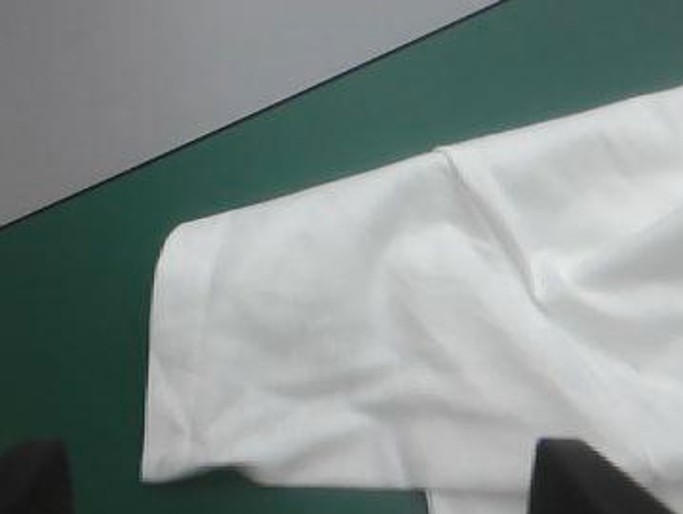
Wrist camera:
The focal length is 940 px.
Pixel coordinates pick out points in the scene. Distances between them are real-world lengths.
Say how far the spot at pixel x=347, y=320 is from the spot at pixel x=468, y=233.
Somewhere around 5.7 cm.
how far between the spot at pixel x=27, y=212 and the spot at pixel x=240, y=229
Around 9.8 cm.
the depth at the spot at pixel x=331, y=242?
It's about 36.2 cm away.
